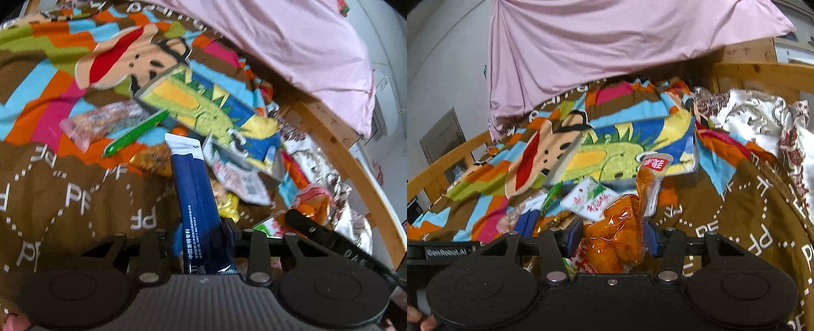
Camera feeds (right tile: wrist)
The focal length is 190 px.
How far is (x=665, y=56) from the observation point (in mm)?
589

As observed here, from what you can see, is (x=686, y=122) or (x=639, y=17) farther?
(x=639, y=17)

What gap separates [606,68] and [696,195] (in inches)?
24.86

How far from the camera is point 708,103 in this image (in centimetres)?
50.0

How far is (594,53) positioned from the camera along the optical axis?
67.8cm

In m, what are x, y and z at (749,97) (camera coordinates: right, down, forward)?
(0.316, -0.180, 0.327)

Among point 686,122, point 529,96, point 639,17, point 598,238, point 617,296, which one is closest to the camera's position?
point 617,296

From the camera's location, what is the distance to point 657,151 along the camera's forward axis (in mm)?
433

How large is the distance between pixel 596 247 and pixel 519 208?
1.026 ft

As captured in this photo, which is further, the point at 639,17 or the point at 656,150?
the point at 639,17

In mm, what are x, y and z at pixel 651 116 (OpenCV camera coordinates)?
(116, -179, 554)

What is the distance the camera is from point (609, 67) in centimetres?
66.9

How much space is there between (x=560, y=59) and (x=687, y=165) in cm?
76.8

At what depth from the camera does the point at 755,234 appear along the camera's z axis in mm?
154

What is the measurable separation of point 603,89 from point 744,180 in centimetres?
61.8

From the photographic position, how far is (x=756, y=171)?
0.630 ft

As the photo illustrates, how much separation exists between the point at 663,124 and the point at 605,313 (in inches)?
19.96

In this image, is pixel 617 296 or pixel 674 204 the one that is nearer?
pixel 617 296

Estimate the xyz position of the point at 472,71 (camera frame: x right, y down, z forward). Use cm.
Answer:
(-105.6, -78.7, 97.6)

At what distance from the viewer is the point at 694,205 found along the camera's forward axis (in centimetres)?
25.5

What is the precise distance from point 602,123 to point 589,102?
119 mm

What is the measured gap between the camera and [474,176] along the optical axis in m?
0.493

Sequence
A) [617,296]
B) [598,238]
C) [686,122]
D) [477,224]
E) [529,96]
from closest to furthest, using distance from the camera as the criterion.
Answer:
[617,296] < [598,238] < [477,224] < [686,122] < [529,96]
